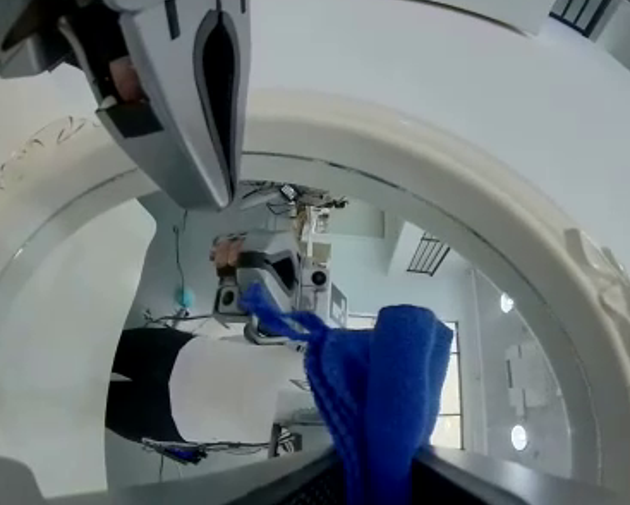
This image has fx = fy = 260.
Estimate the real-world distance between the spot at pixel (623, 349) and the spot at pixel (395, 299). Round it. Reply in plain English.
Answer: They're about 638 centimetres apart.
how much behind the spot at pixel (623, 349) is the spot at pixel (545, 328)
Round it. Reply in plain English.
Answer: 5 centimetres more distance.
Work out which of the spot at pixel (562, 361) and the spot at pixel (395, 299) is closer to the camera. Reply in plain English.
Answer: The spot at pixel (562, 361), it seems.
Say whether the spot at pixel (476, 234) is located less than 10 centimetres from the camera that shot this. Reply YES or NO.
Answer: NO.
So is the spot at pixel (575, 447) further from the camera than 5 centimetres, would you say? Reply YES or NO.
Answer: YES.
